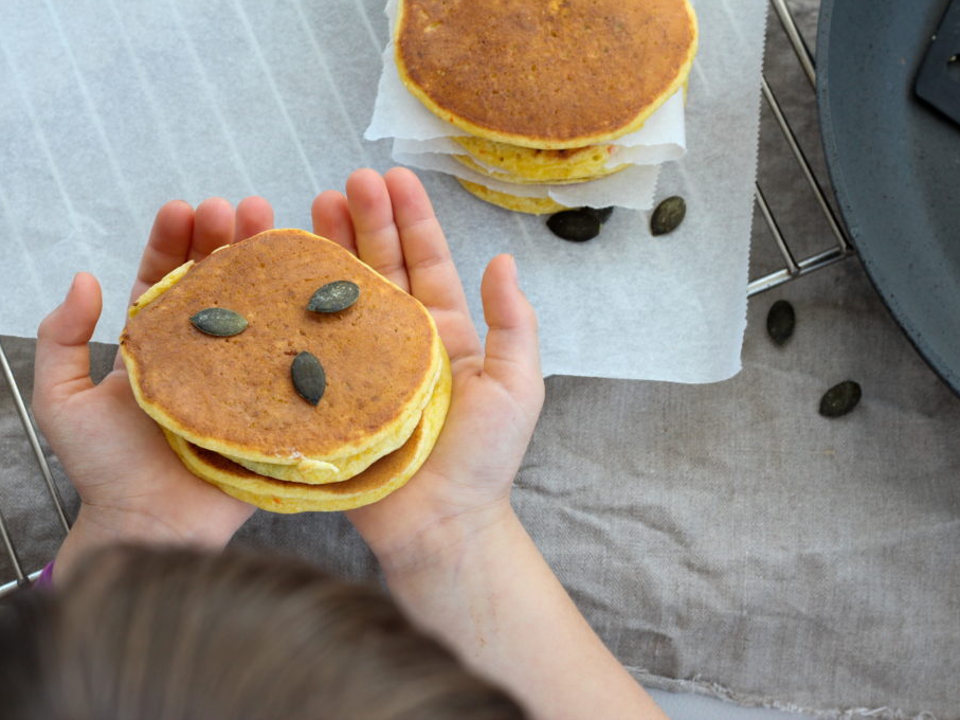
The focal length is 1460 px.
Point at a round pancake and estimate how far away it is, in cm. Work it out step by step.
Location: (266, 349)
Edge pixels: (121, 341), (439, 369)
Size in pixels = sqrt((439 - 121)^2 + (369 - 341)^2) = 319 px
Real size ≈ 10.0 cm
Depth = focal length * real size / size in pixels = 1460 * 10.0 / 319 = 45.8 cm
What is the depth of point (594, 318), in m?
0.56
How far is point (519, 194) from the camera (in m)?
0.55
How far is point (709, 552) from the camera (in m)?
0.58
